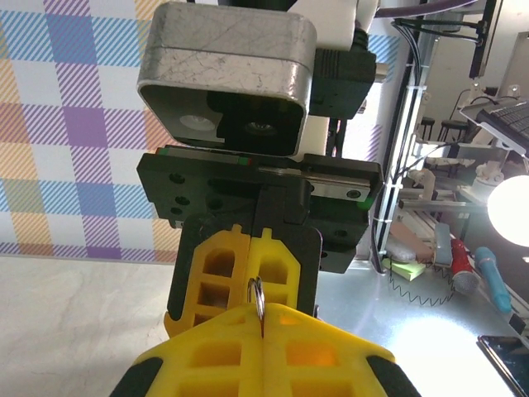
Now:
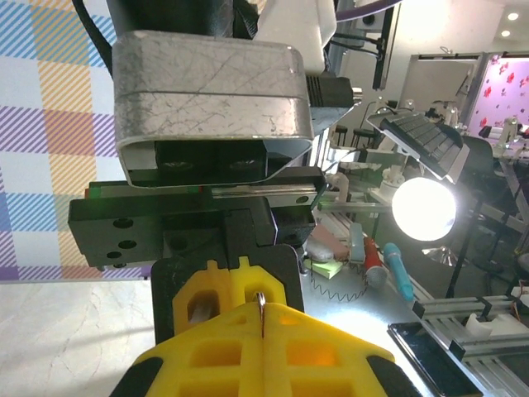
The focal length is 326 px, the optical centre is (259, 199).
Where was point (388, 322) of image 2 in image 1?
[478, 334]
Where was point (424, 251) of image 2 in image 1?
[525, 259]
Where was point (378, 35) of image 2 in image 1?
[479, 17]
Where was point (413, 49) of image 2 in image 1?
[521, 25]
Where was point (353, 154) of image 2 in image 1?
[442, 149]
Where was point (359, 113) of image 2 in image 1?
[449, 103]
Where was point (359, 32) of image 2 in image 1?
[455, 16]
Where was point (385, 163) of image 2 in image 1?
[480, 158]
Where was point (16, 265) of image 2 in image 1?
[119, 247]
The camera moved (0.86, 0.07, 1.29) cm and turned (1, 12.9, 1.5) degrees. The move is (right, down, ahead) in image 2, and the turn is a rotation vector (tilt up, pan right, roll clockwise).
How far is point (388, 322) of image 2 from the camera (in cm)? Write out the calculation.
Match in image 1: (478, 334)
Lens distortion: small
With the camera's turn undone = (478, 334) rotated by (-1, -12.9, -1.5) degrees = (388, 321)
Shift in y = 321 - 322 = -1 px, too small to triangulate
Depth by eye: about 67.3 cm
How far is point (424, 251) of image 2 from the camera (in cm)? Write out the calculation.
Match in image 1: (525, 259)
Lens distortion: small
With the camera's turn undone = (525, 259) rotated by (-1, -12.9, -1.5) degrees = (422, 251)
Shift in x = 422 - 424 = -2 px, too small to triangulate
Depth by eye: about 276.1 cm
